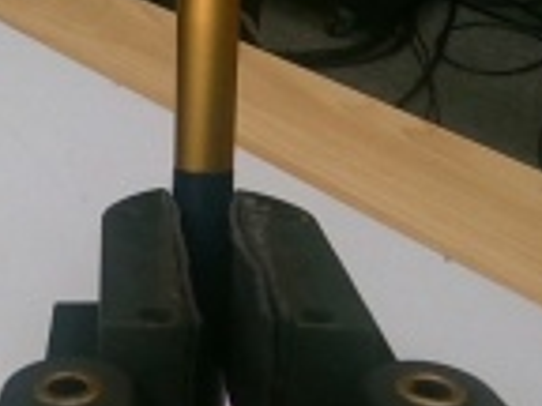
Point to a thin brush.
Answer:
[208,9]

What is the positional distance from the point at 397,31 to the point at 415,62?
0.112 metres

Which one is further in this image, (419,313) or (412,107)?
(412,107)

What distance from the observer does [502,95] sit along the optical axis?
1626 millimetres

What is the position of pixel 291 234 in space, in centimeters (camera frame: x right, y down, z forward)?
(0.2, 0.4, 9.9)

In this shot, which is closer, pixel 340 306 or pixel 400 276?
pixel 340 306

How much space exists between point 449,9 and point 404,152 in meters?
1.500

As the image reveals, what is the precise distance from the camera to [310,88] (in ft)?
1.568

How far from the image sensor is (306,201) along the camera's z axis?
37.7 centimetres

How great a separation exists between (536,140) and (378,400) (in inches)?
60.46

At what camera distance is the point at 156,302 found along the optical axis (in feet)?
0.266

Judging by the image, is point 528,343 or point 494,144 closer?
point 528,343

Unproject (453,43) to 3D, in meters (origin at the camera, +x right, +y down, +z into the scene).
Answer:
(0.359, -0.322, 1.756)

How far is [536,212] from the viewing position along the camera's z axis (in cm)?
40.8

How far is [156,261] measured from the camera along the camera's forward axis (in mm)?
90

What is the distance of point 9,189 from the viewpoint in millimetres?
380

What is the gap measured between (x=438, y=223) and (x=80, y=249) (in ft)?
0.548

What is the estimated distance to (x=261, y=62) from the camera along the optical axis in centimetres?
49.5
